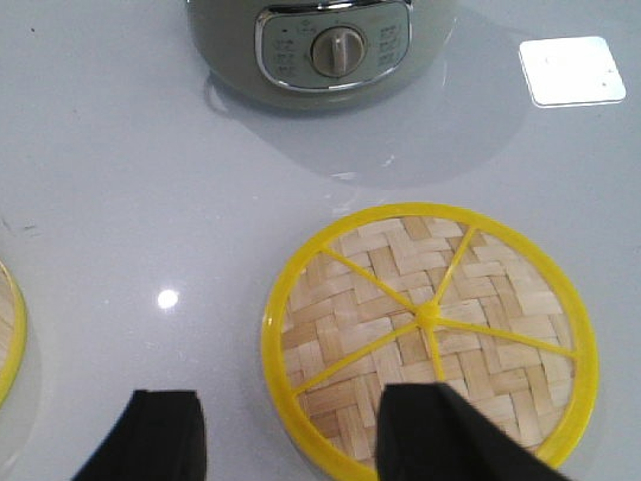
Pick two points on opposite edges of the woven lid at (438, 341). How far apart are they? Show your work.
Real span ≈ 21.7 cm
Edge pixels: (266, 375), (585, 313)
Span in pixels = √((585 − 266)² + (375 − 313)²) = 325 px
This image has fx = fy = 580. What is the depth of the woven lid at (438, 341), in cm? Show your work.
Depth = focal length × real span / span in pixels = 580 × 21.7 / 325 = 38.7 cm
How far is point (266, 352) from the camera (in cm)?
39.8
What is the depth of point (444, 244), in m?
0.420
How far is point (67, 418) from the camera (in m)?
0.404
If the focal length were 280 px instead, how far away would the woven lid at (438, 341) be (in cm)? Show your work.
Depth = focal length × real span / span in pixels = 280 × 21.7 / 325 = 18.7 cm
